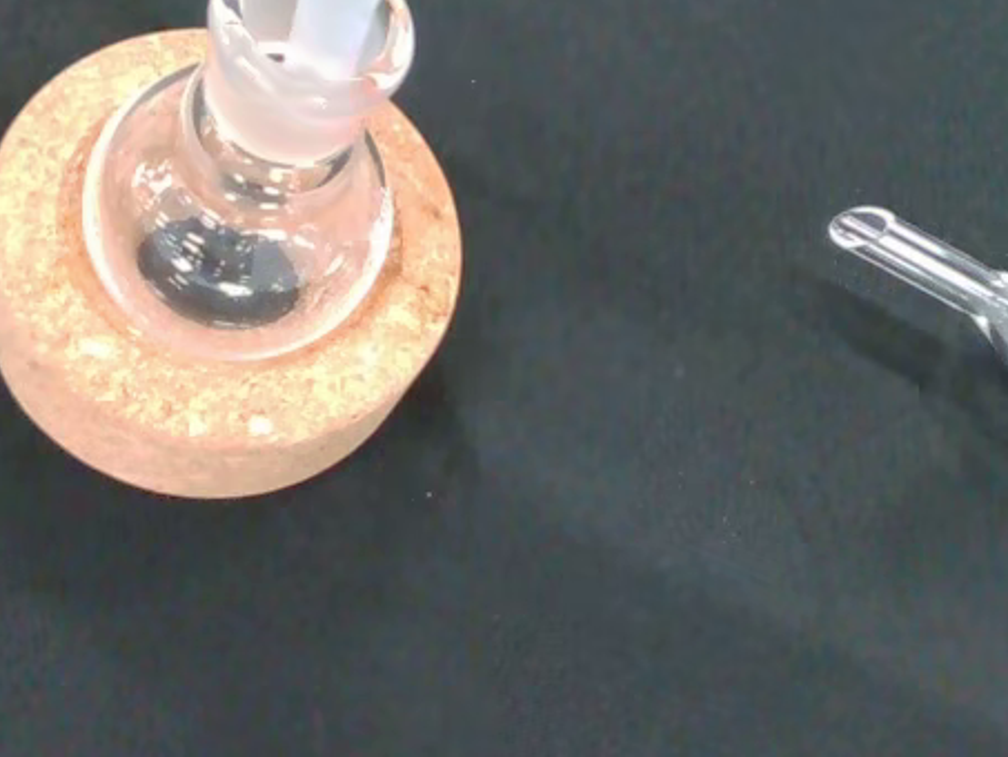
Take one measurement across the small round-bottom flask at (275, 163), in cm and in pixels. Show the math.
Actual span ≈ 4.6 cm
Edge pixels: (140, 92), (392, 225)
Apparent span = sqrt((392 - 140)^2 + (225 - 92)^2) = 285 px
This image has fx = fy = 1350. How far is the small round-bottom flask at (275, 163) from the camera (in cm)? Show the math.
Depth = focal length * actual span / apparent span = 1350 * 4.6 / 285 = 21.8 cm
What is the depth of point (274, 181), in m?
0.200
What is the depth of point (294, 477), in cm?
23.3
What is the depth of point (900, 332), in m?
0.299
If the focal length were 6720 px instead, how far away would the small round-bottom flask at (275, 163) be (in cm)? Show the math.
Depth = focal length * actual span / apparent span = 6720 * 4.6 / 285 = 108.5 cm
